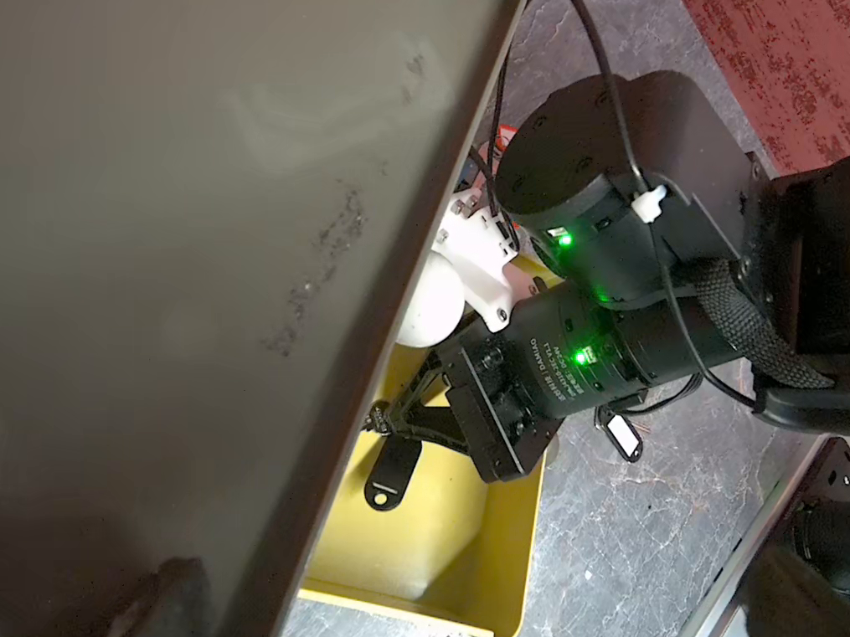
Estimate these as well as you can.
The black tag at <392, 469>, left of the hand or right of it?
Left
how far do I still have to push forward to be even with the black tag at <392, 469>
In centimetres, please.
17.6 centimetres
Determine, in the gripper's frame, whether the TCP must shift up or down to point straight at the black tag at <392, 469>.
Down
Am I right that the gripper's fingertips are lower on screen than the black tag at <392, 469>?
Yes
